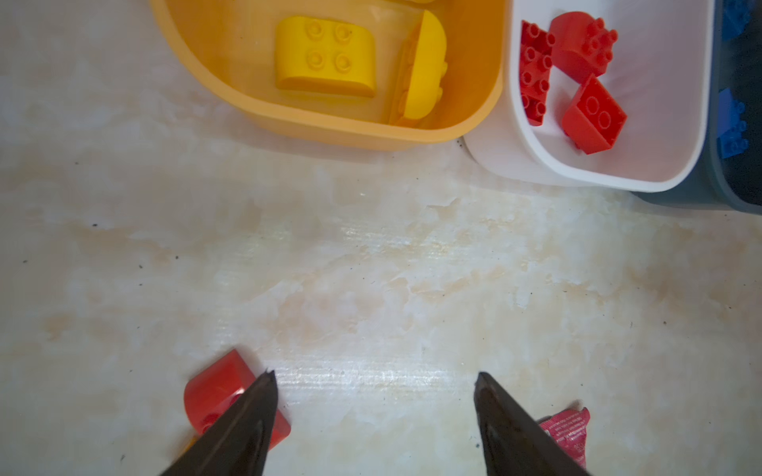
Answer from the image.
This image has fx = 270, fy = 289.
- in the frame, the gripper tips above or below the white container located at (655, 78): below
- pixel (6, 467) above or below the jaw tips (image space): below
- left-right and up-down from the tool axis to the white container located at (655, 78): 8 inches right, 4 inches up
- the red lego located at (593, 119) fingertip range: 10 inches
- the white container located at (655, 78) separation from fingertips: 11 inches
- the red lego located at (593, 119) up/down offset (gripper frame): 3 inches up
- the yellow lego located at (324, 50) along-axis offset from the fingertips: 5 inches
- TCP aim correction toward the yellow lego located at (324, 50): 1 inch to the left, then 4 inches up
